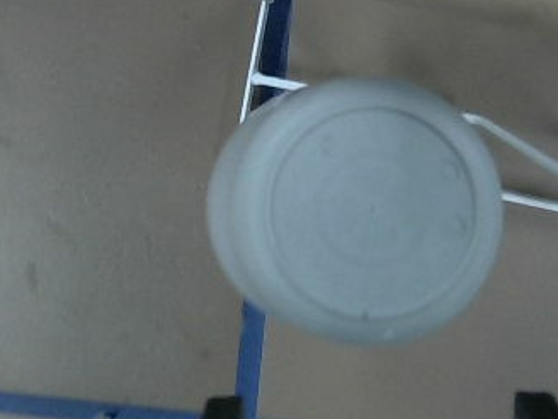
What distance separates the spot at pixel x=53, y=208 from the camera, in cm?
33.0 cm or so.

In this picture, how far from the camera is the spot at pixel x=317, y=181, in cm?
Estimated at 17.2 cm.

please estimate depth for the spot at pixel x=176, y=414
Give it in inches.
Maybe 13.6 in.

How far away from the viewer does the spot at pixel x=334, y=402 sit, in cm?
The camera is 33.8 cm from the spot at pixel x=334, y=402.

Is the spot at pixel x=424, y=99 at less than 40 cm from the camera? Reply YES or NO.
YES.

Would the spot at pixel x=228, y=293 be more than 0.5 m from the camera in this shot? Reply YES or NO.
NO.

